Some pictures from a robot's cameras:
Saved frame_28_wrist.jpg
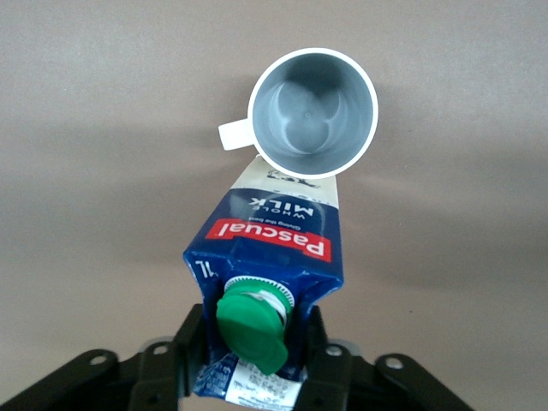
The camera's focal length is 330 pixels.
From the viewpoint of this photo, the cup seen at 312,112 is 11.9 inches away.
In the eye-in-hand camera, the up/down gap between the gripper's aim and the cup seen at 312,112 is 5.4 inches up.
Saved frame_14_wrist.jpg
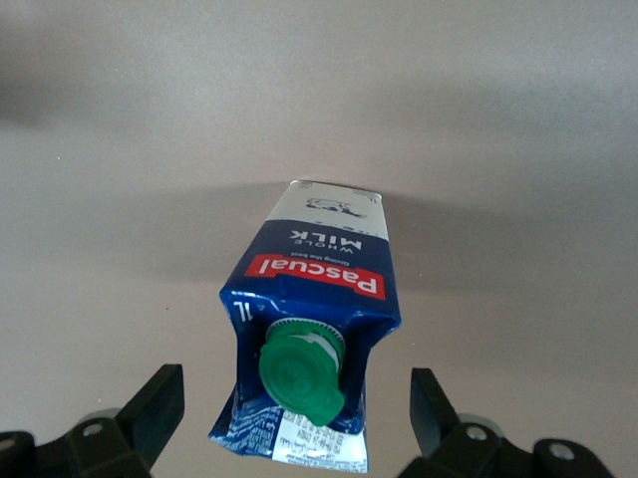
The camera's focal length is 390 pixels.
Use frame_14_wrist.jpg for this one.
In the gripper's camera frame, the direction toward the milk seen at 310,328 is up.
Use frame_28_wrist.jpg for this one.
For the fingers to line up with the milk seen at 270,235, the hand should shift 0.3 inches to the right.
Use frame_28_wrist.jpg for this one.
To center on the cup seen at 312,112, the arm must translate right.
